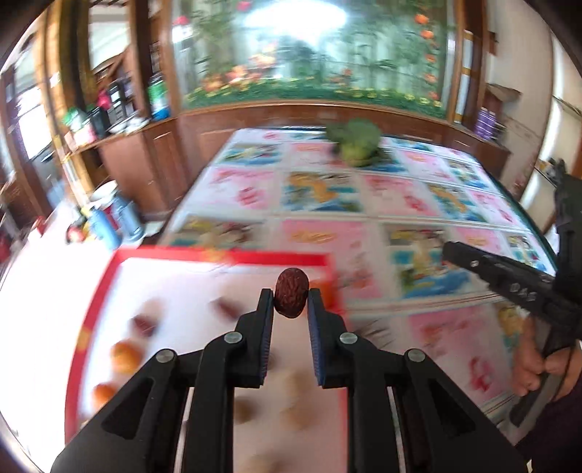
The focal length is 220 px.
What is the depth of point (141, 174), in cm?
121.0
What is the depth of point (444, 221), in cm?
32.1
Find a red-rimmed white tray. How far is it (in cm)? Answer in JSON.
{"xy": [218, 257], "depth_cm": 23.4}
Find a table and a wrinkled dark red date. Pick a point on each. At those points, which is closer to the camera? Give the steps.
Table: pixel (418, 189), depth ≈ 38.9 cm
Wrinkled dark red date: pixel (292, 293), depth ≈ 11.9 cm
Compare the depths: 11.9 < 38.9
Answer: wrinkled dark red date
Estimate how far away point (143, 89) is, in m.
0.936
